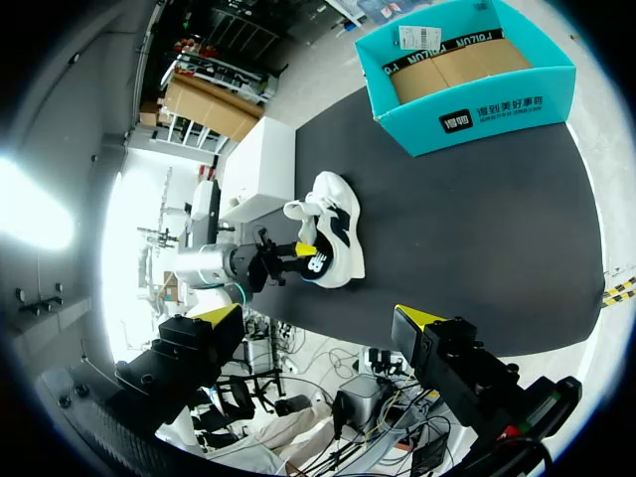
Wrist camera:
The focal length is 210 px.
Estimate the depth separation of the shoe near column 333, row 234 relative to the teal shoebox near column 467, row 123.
178 millimetres.
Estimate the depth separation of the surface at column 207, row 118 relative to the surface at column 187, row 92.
641 millimetres.
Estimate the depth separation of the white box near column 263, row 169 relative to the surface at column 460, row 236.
293 millimetres.
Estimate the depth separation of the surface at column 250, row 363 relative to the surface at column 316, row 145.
1068 millimetres.
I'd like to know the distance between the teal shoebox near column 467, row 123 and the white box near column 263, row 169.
554 millimetres.
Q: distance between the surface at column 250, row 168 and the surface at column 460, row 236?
643 millimetres.
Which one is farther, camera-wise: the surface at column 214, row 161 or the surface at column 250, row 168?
The surface at column 214, row 161.
